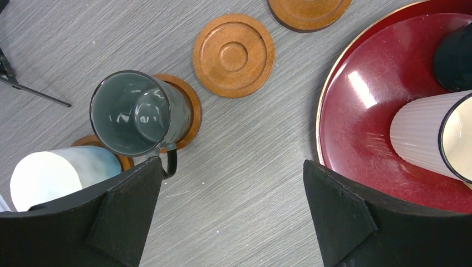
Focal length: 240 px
Q1. How far left/right must the TCP travel to sit in line with the white cup seen at (431, 123)?
A1. 188 millimeters to the right

Q2. How far left/right must the TCP travel to sit in line with the dark teal cup seen at (139, 108)?
A2. 129 millimeters to the left

Q3. How far left/right must the TCP travel to sit in line with the red tray seen at (380, 77)?
A3. 187 millimeters to the right

Q4. how far the orange coaster seen at (233, 47) from gripper fingers
A4. ~217 millimeters

Q5. Give the depth of the white cup seen at (431, 123) relative to the camera.
A5. ~226 millimeters

Q6. Tell me how much farther the gripper must advance to line up with the dark teal cup seen at (139, 108).
A6. ~157 millimeters

